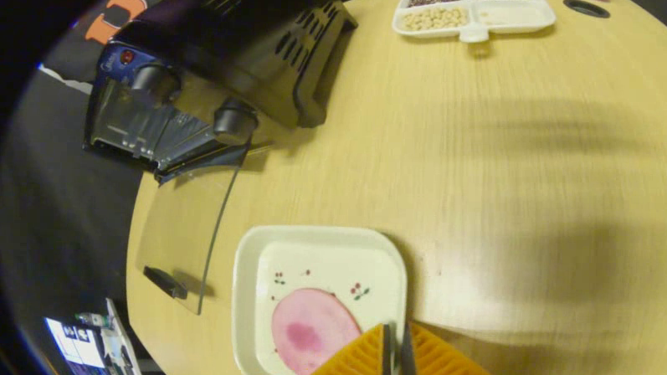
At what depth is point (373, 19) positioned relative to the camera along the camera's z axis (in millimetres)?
296

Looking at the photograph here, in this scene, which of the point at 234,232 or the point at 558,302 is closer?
the point at 558,302

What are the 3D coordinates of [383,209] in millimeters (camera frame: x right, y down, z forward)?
(34, 17, 180)

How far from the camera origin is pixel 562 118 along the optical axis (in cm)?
12.8

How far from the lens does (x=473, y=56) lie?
188mm

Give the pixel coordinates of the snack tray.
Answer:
[476, 5]

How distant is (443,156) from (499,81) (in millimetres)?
88

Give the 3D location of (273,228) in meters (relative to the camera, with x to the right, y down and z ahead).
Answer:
(-0.048, 0.035, 0.205)

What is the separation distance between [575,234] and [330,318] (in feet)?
0.549

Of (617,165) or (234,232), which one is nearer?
(617,165)

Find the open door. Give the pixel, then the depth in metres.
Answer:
(179,237), 0.333 metres

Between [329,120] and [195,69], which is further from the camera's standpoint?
[329,120]

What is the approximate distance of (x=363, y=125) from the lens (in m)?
0.221

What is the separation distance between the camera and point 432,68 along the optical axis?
0.676 feet

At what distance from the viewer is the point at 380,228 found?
176 millimetres

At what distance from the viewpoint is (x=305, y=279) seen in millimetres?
190

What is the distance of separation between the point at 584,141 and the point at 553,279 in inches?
4.09

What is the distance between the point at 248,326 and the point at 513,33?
0.389 metres

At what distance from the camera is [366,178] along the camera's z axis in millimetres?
199

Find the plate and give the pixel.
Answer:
[254, 283]
